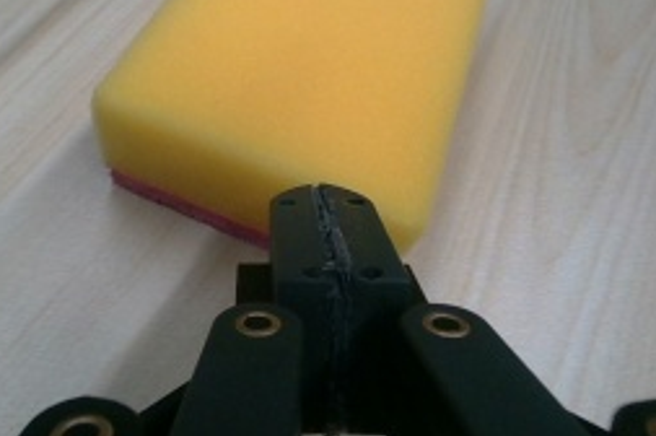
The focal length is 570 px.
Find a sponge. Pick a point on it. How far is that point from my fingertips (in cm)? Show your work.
Where the fingertips would meet: at (315, 232), depth ≈ 11.4 cm
Sponge: at (283, 84), depth ≈ 12.2 cm
Ahead = object depth − fingertip depth = 12.2 − 11.4 = 0.8 cm
Right of the fingertips ≈ -0.6 cm
Down from the fingertips ≈ -3.1 cm
Total distance = √(ahead² + right² + down²) = √(0.8² + (-0.6)² + (-3.1)²) = 3.3 cm
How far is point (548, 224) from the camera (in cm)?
14.8
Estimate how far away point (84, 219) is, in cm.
13.1
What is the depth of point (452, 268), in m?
0.14
